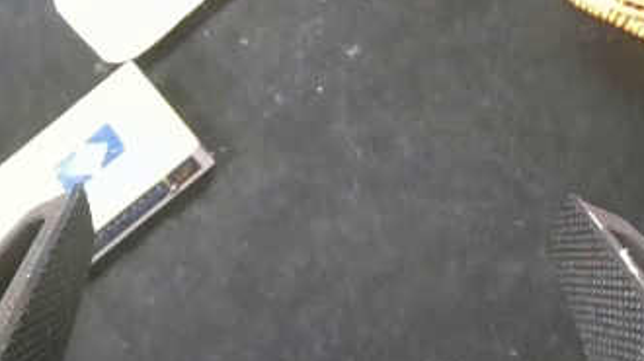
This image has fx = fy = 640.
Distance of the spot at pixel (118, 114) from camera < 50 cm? yes
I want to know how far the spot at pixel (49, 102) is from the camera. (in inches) The camera is 12.3 in from the spot at pixel (49, 102).
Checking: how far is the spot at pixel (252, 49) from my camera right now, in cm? The spot at pixel (252, 49) sits about 29.5 cm away.
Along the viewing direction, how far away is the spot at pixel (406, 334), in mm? It's roughly 217 mm from the lens.
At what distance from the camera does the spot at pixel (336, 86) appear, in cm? Maybe 27.3 cm.
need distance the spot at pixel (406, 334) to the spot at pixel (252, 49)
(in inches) They're about 5.9 in apart.
